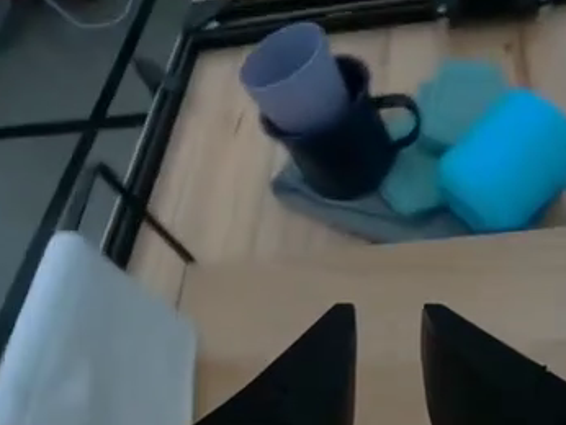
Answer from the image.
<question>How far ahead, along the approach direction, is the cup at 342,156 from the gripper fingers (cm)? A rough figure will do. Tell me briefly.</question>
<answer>35 centimetres in the pointing direction.</answer>
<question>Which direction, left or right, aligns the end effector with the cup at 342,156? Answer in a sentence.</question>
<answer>The answer is left.</answer>
